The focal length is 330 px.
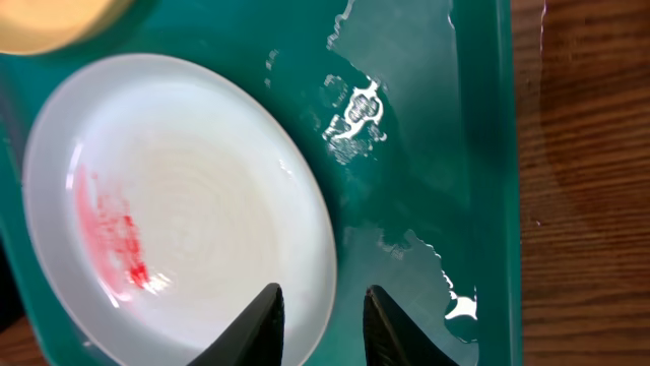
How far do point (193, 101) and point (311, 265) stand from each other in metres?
0.103

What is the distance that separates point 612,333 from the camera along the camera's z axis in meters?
0.141

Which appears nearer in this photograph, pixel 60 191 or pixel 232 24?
pixel 232 24

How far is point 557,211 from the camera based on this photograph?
13.6 centimetres

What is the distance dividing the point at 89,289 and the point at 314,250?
15.8 cm

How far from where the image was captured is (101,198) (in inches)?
7.79

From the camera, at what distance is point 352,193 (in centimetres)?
15.6

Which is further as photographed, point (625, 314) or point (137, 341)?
point (137, 341)

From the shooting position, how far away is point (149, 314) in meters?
0.209

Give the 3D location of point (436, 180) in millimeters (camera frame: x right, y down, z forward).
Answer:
(50, -1, 145)

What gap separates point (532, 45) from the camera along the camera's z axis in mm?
125

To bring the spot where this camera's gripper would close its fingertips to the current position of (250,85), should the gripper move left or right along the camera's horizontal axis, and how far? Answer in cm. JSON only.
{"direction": "left", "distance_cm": 3.4}

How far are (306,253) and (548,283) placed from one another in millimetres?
111

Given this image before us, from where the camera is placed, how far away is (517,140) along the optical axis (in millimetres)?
133

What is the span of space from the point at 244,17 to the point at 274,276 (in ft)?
0.425

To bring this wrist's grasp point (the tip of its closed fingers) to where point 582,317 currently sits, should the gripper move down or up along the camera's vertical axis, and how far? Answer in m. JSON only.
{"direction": "down", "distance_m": 0.024}

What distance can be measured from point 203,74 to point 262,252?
0.094 meters

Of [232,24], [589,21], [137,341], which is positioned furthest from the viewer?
[137,341]

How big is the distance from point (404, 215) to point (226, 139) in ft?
0.311

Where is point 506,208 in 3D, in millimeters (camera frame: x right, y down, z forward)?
(75, 11, 134)

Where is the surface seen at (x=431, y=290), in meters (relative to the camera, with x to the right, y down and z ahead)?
(0.052, 0.052, 0.157)

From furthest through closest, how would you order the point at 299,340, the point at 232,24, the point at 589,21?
the point at 299,340, the point at 232,24, the point at 589,21

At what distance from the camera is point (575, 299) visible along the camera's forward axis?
141 mm

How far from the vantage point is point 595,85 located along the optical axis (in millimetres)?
123

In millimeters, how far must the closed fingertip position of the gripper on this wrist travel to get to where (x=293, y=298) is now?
88

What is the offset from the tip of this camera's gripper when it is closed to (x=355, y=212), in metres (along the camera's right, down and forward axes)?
(0.016, -0.020, 0.063)

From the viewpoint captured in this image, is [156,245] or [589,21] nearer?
[589,21]
